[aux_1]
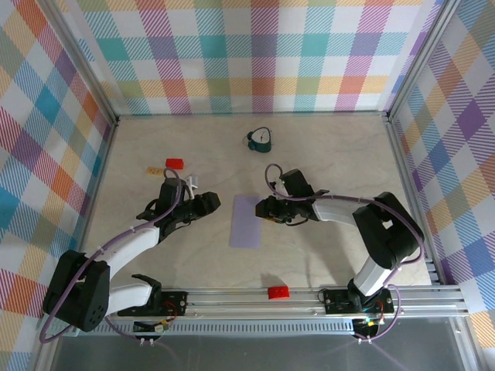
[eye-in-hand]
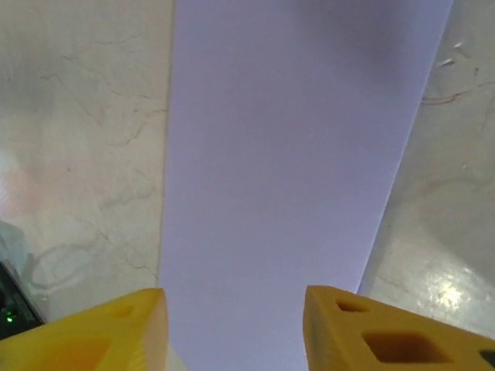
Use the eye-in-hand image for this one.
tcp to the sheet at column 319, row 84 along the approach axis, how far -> 4.6 cm along the approach axis.
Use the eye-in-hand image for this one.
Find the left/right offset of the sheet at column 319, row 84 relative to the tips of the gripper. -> Probably 2.4 cm right.
